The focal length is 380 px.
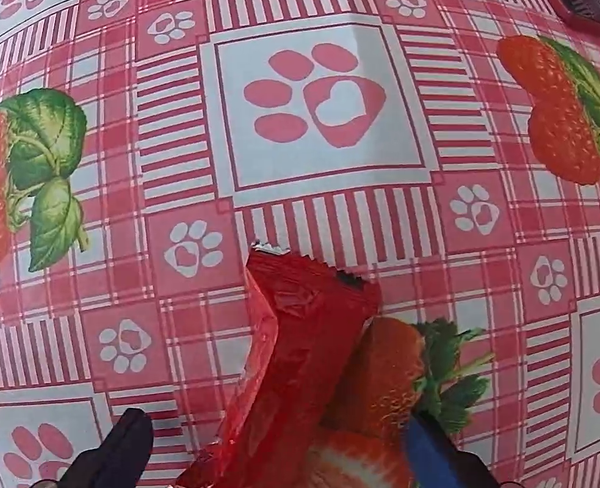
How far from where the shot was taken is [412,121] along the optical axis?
5.40 inches

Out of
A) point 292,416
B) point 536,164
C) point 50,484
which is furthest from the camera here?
point 536,164

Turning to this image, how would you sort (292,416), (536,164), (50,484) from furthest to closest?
1. (536,164)
2. (292,416)
3. (50,484)

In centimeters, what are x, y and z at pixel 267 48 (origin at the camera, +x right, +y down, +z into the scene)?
(-1.2, -8.0, 13.8)

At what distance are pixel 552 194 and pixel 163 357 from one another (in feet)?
0.57

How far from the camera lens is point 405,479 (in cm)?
11.6

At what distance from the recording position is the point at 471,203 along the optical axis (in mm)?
135

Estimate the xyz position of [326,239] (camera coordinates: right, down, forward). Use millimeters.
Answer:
(9, -2, 128)

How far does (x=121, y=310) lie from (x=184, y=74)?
9.4 cm

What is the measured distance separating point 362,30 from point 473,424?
0.17m

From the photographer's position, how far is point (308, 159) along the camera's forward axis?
0.13 metres

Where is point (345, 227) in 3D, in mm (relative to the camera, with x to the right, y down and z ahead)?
(16, -6, 129)

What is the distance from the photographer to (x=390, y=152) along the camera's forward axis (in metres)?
0.13

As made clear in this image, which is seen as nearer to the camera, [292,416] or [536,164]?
[292,416]

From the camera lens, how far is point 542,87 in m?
0.15

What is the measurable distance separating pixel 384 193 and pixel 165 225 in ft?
0.26

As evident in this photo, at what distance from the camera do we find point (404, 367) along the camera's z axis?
0.12 m

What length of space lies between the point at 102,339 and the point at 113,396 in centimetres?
2.1

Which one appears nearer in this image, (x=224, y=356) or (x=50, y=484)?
(x=50, y=484)

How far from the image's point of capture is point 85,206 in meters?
0.12

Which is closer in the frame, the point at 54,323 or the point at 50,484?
the point at 50,484

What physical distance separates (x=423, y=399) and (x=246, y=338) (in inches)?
2.65

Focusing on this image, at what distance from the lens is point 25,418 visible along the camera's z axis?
0.11 meters
